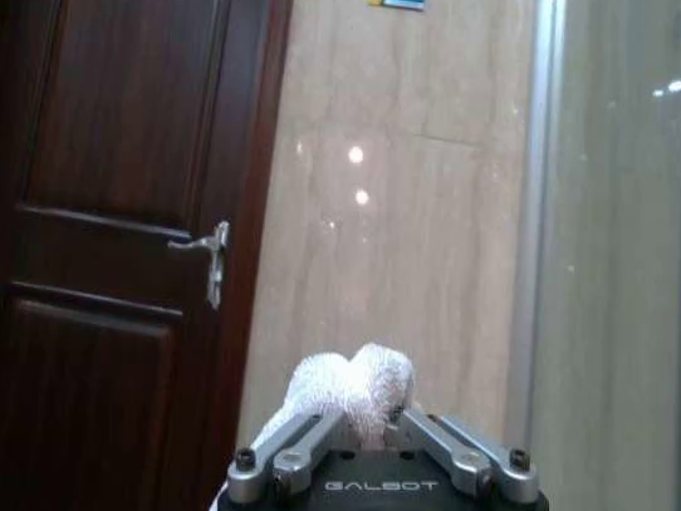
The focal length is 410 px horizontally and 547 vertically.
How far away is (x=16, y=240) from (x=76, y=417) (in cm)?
36.6

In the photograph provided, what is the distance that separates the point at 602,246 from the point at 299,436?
2.725 feet

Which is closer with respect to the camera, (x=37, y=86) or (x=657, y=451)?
(x=657, y=451)

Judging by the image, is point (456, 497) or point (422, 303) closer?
point (456, 497)

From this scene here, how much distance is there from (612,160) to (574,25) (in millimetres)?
222

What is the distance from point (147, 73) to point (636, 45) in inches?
43.78

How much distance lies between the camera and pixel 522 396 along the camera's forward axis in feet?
2.454

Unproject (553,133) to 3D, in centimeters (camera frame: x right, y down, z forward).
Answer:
(42.4, -18.1, 80.7)

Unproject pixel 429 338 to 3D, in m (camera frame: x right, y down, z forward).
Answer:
(0.177, 0.124, 0.801)

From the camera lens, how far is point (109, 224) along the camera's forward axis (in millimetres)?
1003

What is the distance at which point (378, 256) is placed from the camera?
832 mm

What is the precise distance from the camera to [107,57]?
1062 mm

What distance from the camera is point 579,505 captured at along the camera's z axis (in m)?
0.720

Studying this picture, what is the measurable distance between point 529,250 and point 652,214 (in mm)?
253

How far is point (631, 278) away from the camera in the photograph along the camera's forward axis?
0.774 metres

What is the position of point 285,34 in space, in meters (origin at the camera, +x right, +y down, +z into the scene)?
(-0.116, -0.356, 0.896)

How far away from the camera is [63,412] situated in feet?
3.134

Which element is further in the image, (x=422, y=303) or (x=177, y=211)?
(x=177, y=211)

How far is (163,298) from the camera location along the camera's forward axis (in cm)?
96.6

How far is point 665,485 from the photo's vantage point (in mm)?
723

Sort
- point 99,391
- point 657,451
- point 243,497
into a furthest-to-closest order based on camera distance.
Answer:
point 99,391, point 657,451, point 243,497

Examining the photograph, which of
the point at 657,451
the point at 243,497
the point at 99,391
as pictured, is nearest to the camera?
the point at 243,497

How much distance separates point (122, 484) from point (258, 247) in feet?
1.720
